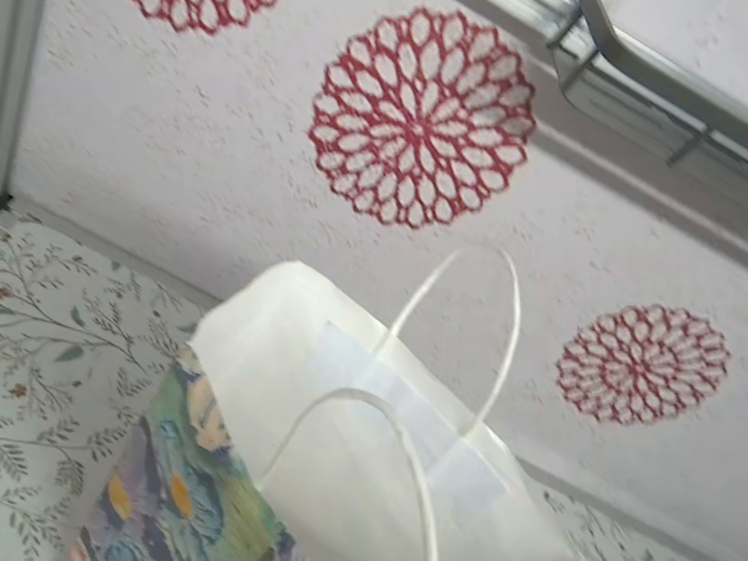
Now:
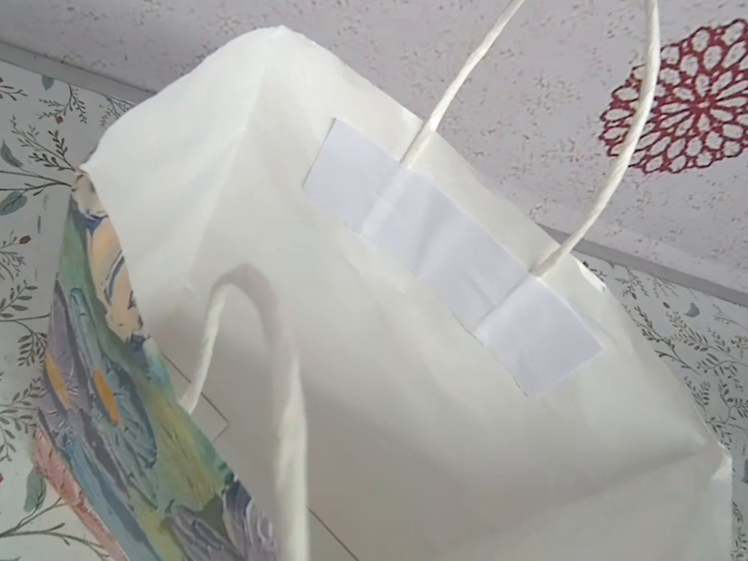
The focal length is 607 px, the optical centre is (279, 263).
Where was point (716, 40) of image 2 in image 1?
[642, 318]
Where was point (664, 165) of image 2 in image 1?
[614, 416]
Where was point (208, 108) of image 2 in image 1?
[250, 305]
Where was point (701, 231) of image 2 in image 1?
[652, 480]
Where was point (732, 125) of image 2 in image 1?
[666, 390]
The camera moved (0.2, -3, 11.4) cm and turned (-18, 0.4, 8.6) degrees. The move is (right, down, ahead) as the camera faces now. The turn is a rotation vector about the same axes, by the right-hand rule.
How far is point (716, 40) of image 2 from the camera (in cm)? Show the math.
Same point in image 1: (642, 318)
Lens distortion: small, but non-square pixels can throw off triangulation
Depth by eye ≈ 50.7 cm
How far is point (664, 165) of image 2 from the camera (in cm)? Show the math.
Same point in image 1: (614, 416)
Lens distortion: small, but non-square pixels can throw off triangulation
Depth by eye ≈ 61.5 cm
